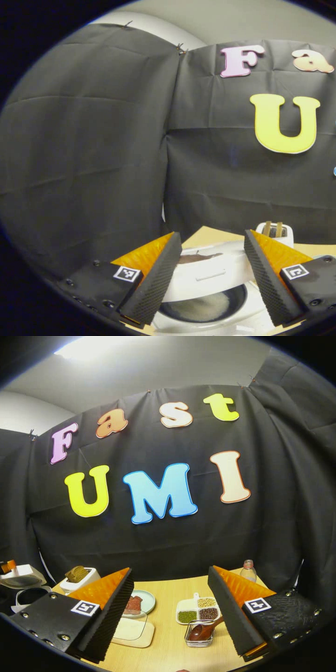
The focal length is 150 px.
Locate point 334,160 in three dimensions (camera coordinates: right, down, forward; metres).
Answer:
(0.719, -0.047, 0.338)

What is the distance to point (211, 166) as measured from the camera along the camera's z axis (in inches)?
30.00

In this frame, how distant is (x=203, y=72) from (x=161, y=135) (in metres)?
0.548

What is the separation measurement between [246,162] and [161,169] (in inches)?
19.50

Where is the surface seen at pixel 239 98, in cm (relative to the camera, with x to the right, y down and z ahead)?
(34.7, -42.7, 63.1)

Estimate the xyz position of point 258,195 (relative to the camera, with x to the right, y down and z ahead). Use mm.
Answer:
(434, 158, 613)

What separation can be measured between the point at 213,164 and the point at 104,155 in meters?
0.573

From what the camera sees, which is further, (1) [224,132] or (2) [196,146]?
(2) [196,146]

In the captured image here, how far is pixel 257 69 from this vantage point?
0.540 m

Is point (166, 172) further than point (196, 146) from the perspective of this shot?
Yes

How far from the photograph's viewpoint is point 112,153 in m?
0.737

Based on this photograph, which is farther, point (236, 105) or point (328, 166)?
point (236, 105)

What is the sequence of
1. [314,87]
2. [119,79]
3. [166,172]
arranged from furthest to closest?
[166,172] → [119,79] → [314,87]

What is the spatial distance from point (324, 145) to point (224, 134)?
0.518 m

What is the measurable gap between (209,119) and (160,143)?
0.330m

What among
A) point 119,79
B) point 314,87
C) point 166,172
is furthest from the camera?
point 166,172

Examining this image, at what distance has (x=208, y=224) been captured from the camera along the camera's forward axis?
2.645 feet

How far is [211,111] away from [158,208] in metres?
0.724

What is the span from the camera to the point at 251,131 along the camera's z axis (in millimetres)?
608

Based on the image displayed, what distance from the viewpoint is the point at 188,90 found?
0.828 m

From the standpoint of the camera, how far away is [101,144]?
69.9cm

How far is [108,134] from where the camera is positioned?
715mm

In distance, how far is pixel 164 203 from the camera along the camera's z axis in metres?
1.007
